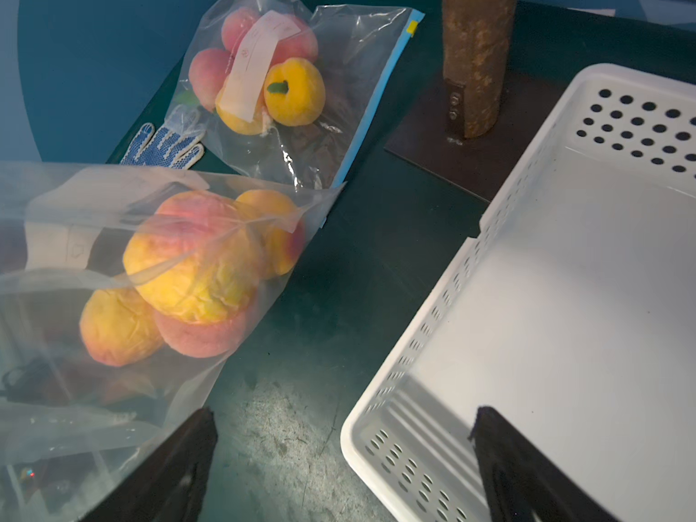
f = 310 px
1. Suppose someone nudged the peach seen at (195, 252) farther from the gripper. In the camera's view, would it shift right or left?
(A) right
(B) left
B
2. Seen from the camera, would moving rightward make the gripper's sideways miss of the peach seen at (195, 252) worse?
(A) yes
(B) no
A
